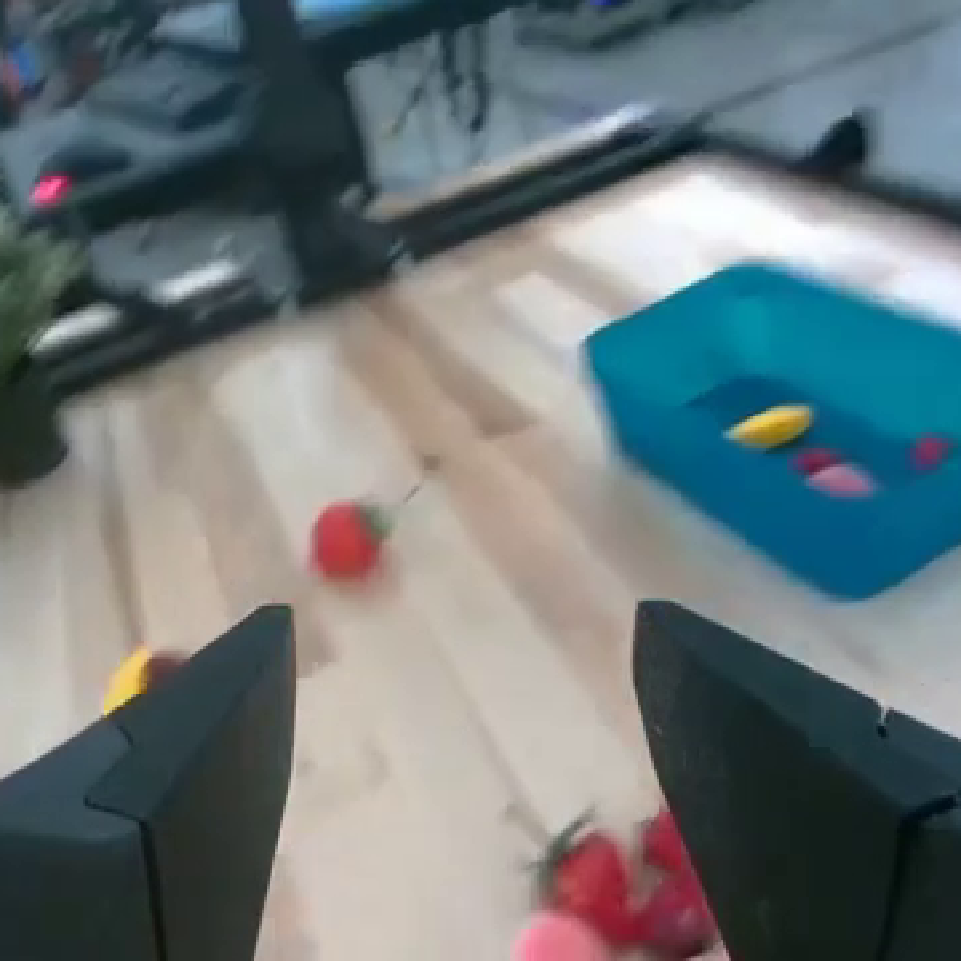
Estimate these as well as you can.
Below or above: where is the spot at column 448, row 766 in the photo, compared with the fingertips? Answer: The spot at column 448, row 766 appears below the fingertips in the photo.
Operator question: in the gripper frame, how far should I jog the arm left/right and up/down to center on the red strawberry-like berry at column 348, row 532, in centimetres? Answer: Shift 3.0 cm left and 12.3 cm down.
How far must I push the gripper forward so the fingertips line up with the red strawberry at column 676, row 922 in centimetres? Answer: I'd say 10.7 cm.
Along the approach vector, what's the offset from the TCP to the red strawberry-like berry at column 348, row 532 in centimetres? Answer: Approximately 31.3 cm.
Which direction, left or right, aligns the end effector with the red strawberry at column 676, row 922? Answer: Going by the photo, right.
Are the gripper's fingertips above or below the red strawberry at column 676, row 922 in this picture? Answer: In the picture, the gripper's fingertips are above the red strawberry at column 676, row 922.
